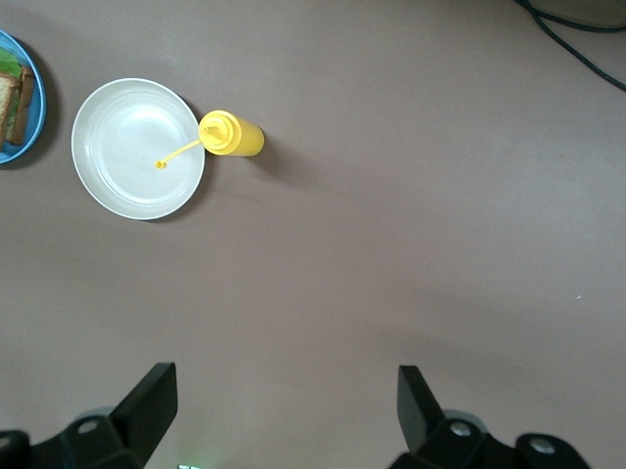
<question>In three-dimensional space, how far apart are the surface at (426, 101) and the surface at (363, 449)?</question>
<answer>55.7 centimetres</answer>
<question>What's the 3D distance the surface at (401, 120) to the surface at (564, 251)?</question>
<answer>30.2 centimetres</answer>
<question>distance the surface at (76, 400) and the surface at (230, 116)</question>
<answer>57.5 centimetres</answer>
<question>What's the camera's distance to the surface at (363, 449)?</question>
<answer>62.4 centimetres</answer>
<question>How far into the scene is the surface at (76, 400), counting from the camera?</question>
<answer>64.9 centimetres</answer>
